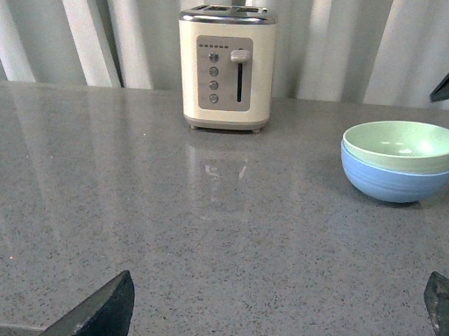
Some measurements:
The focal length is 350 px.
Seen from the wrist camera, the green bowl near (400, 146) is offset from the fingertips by 7.9 in to the right.
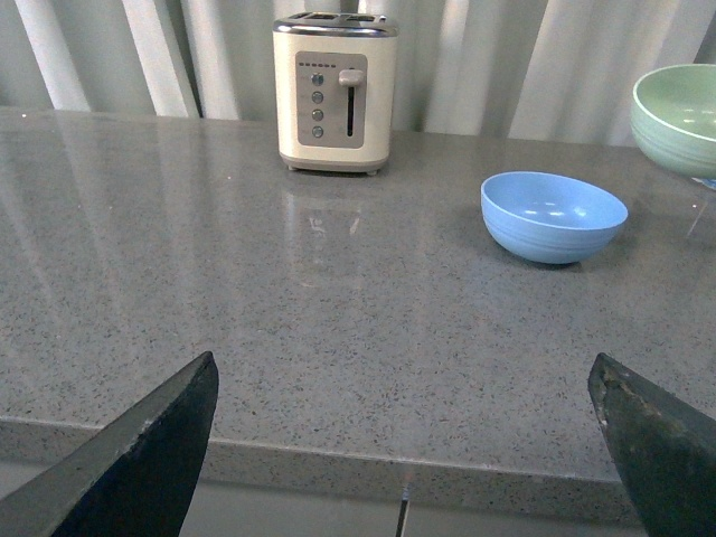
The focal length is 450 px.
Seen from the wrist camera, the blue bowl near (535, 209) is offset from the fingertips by 7.3 in to the right.
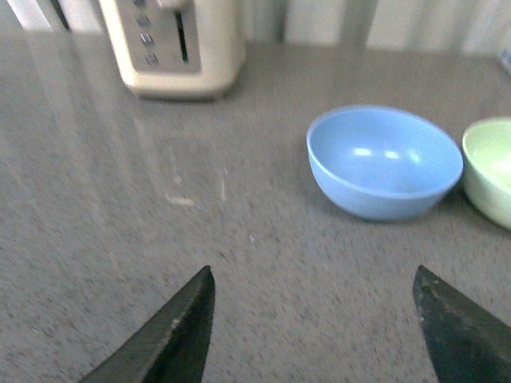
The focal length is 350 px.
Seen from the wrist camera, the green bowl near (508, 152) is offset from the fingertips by 9.2 in to the right.
